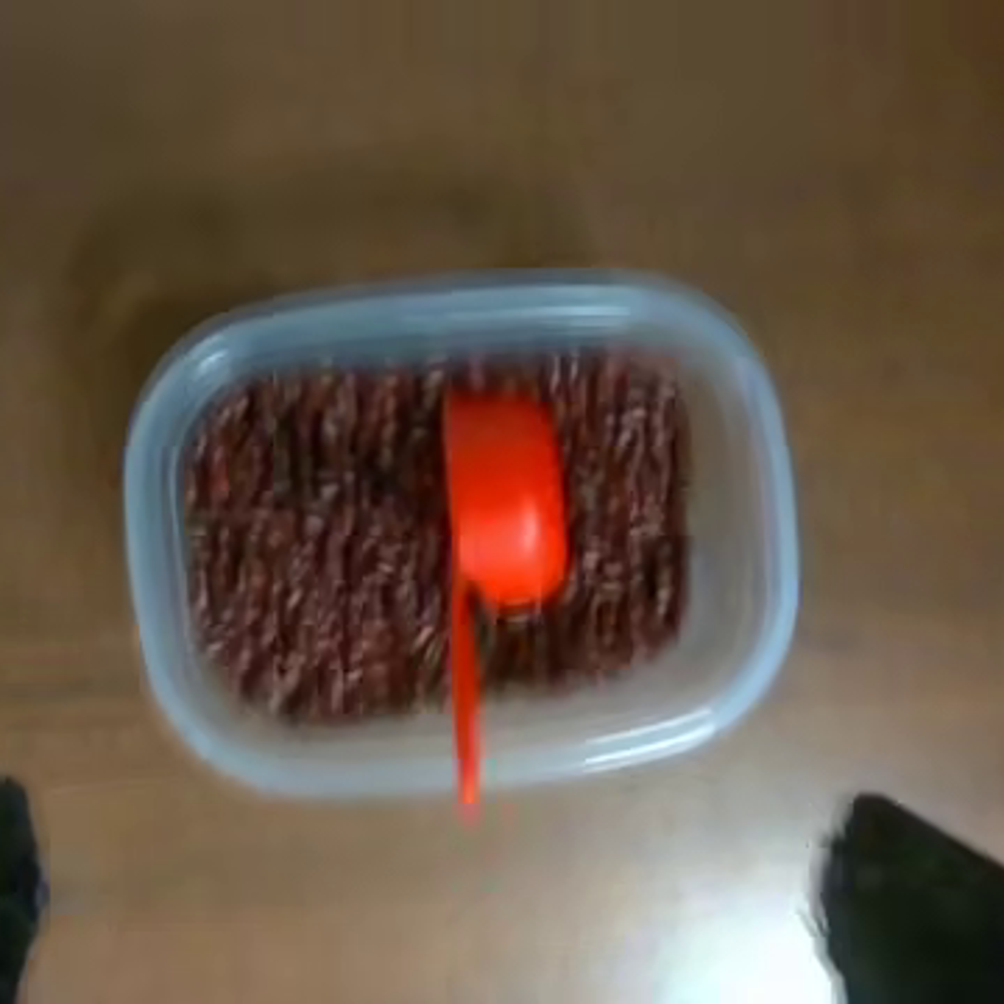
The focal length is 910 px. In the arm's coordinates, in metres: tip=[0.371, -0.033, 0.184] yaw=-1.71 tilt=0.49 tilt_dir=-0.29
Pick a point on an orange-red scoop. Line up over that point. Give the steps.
Orange-red scoop: pixel (497, 531)
Spot straight below the gripper: (403, 664)
Error right in the picture ~ 0.023 m
Error up in the picture ~ 0.035 m
Picture right, in the arm's axes = (cos(yaw), sin(yaw)) = (cos(-1.71), sin(-1.71)) = (-0.139, -0.990)
Picture up, in the arm's axes = (-sin(yaw), cos(yaw)) = (0.990, -0.139)
Move = error right * picture right + error up * picture up = 0.023 * (-0.139, -0.990) + 0.035 * (0.990, -0.139) = (0.031, -0.028) m
Target = tip + move = (0.371, -0.033) + (0.031, -0.028) = (0.402, -0.061) m
Length of the move = sqrt(0.031**2 + (-0.028)**2) = 0.042 m
Lined up before the move (within 0.02 m)? 0.042 >= 0.02, so no
